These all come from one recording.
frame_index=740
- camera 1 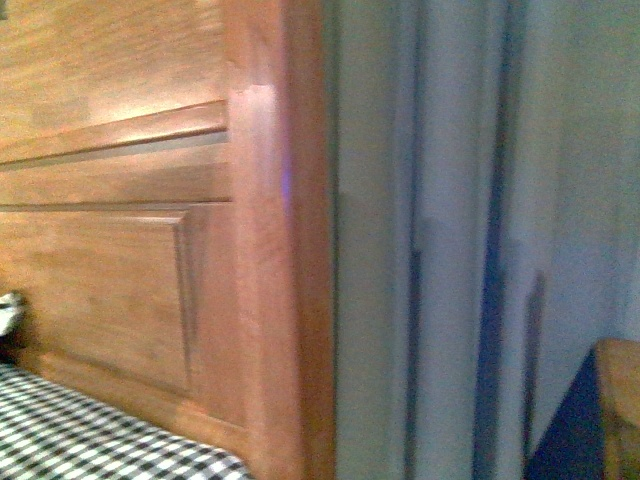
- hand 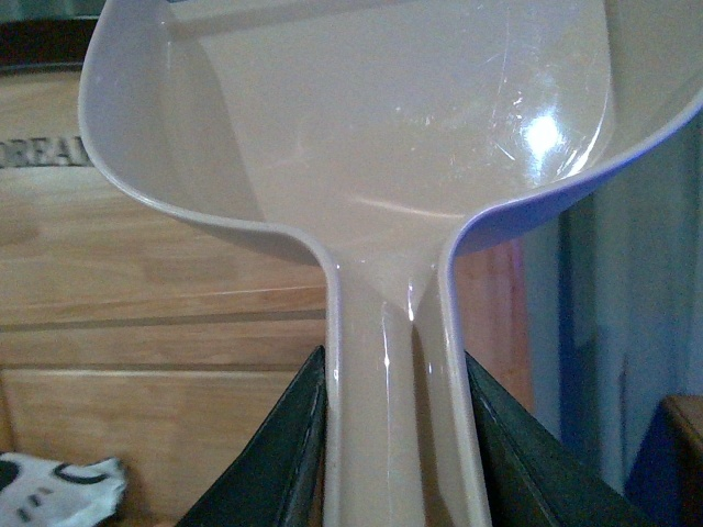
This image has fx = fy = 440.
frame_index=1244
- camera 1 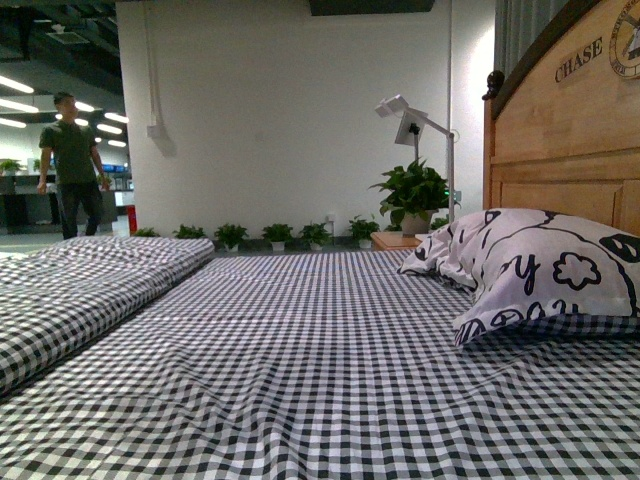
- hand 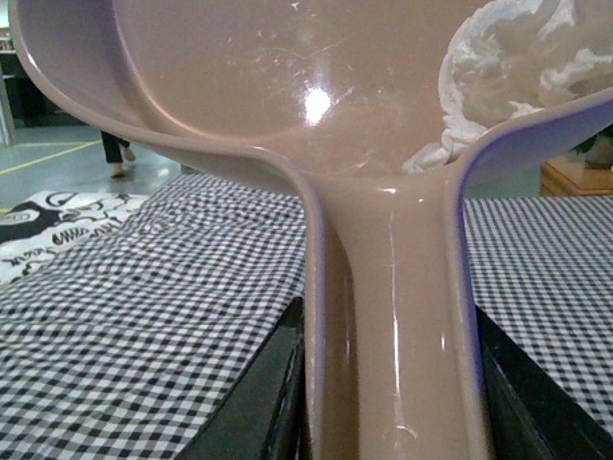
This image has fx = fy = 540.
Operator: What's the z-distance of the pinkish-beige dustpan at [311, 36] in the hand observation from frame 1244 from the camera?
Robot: about 7.2 inches
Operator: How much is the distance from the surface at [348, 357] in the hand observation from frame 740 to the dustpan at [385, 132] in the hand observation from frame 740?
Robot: about 4.9 inches
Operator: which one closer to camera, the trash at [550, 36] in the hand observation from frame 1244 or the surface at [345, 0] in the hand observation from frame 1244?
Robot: the trash at [550, 36] in the hand observation from frame 1244
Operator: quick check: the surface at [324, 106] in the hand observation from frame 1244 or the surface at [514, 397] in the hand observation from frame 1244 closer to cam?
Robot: the surface at [514, 397] in the hand observation from frame 1244
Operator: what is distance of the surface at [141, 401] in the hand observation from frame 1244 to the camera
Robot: about 23.0 inches
